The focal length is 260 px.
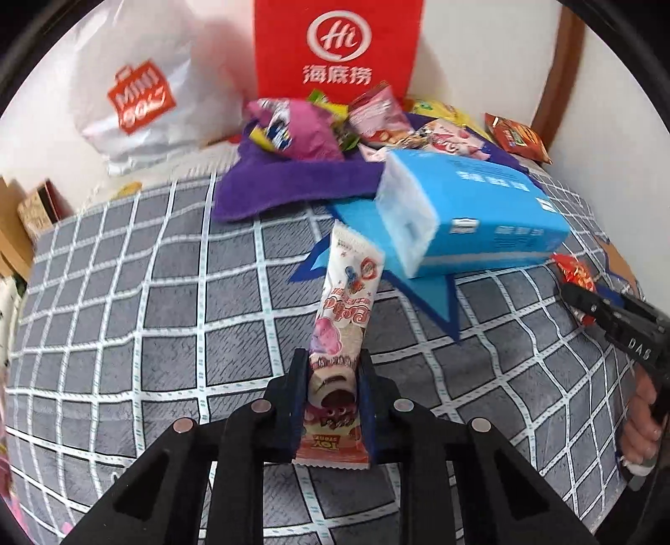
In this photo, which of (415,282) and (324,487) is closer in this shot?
(324,487)

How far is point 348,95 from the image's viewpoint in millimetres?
293

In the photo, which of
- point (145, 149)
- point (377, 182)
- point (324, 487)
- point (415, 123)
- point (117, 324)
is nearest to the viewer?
point (324, 487)

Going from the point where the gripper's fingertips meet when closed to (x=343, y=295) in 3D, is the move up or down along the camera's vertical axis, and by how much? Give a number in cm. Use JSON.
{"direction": "up", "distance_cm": 3.3}

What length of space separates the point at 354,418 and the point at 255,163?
185mm

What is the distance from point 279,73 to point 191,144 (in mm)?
159

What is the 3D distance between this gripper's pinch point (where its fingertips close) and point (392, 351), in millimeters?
34

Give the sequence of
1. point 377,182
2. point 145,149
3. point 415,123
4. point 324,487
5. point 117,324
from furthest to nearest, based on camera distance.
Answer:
point 415,123
point 145,149
point 377,182
point 117,324
point 324,487

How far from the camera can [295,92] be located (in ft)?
0.927

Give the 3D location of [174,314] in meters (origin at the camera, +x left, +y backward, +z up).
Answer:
(0.097, -0.139, -0.014)

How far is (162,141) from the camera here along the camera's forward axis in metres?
0.252

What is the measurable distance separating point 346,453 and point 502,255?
0.548 feet

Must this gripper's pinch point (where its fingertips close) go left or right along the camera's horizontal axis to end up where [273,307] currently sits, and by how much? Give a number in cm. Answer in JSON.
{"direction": "left", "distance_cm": 3.3}

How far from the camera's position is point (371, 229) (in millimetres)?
191

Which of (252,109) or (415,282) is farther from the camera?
(252,109)

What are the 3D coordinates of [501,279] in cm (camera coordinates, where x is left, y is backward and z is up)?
(-13.5, -17.1, 0.9)

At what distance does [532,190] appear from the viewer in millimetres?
156

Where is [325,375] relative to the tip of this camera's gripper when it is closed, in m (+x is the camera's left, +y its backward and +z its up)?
(0.002, 0.028, 0.000)

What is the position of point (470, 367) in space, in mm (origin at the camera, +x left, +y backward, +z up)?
(-82, -130, -45)

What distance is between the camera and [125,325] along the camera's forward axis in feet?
0.429

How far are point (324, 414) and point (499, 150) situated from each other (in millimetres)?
395

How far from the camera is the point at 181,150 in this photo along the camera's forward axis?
0.927 feet

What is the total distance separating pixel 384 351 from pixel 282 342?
56mm

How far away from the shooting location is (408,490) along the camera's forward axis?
0.044 meters

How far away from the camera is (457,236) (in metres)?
0.133

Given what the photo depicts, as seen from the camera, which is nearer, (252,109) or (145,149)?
(252,109)

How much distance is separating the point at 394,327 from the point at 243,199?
0.454 ft
